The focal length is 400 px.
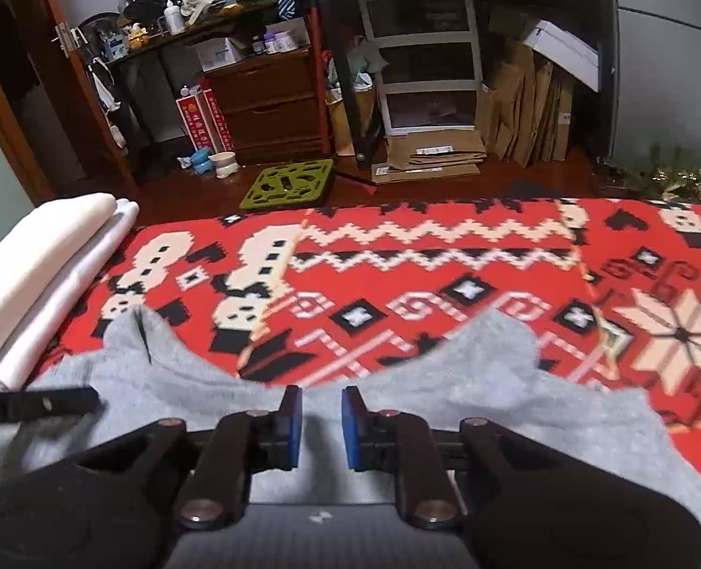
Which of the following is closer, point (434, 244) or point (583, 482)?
point (583, 482)

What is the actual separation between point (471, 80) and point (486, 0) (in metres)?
0.364

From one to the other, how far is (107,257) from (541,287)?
399 millimetres

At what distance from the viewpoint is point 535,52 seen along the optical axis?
3.540 ft

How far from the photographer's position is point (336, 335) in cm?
24.7

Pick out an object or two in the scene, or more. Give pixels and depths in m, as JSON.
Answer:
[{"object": "red patterned blanket", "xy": [441, 278], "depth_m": 0.266}, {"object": "grey shirt", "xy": [206, 374], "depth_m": 0.221}]

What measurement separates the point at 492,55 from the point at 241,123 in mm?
1104

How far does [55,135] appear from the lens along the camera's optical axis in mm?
2115

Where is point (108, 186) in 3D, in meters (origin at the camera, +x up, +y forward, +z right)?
(0.595, 1.981, -1.411)

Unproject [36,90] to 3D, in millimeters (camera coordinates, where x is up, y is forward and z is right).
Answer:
(1426, 1902, -2180)

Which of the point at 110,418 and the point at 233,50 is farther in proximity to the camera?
the point at 233,50

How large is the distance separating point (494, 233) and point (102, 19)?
2.390 metres

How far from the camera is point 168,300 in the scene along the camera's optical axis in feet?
1.002

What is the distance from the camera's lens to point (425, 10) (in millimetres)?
1304

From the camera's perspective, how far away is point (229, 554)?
43 millimetres

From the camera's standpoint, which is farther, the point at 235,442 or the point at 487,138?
the point at 487,138

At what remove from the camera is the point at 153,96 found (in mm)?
1961

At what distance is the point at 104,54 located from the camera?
4.776 feet
